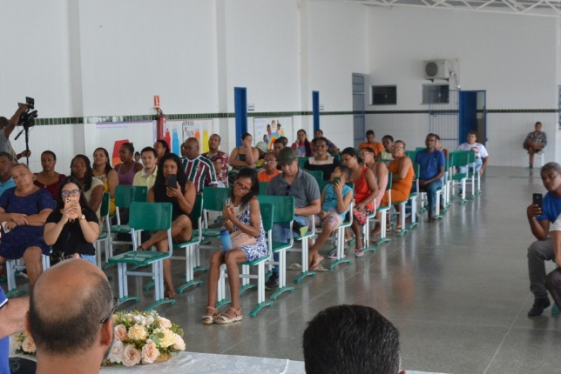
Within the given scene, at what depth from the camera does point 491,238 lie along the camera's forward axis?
36.1ft

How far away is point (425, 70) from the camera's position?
74.9ft

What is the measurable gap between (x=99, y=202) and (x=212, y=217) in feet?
13.6

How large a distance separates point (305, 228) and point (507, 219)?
539cm

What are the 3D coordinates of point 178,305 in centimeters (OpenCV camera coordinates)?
(-88, 103, 752)

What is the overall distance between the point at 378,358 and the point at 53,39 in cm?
1076

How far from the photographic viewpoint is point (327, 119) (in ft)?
69.5

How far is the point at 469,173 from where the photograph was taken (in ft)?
54.6

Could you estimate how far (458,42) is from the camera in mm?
22510

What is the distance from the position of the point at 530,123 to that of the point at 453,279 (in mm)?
14743

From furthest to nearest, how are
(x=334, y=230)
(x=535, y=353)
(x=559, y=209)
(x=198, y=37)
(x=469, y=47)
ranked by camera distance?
(x=469, y=47) > (x=198, y=37) > (x=334, y=230) > (x=559, y=209) > (x=535, y=353)

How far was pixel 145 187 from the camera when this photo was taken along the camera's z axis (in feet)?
29.6

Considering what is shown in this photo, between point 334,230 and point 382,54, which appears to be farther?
point 382,54

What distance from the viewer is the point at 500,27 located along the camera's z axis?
22.2 meters

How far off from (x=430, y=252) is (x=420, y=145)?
42.7 ft

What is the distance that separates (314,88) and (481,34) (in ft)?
16.2

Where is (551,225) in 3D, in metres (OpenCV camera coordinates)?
(2.06, 0.30, 6.65)

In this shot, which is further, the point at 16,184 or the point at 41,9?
the point at 41,9

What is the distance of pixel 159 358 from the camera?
3385 mm

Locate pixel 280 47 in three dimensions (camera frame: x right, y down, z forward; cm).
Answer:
(-1, -291, 1853)

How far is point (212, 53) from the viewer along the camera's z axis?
16.0 meters

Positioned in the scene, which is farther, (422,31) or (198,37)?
(422,31)

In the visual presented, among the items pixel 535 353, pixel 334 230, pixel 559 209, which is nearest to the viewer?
pixel 535 353
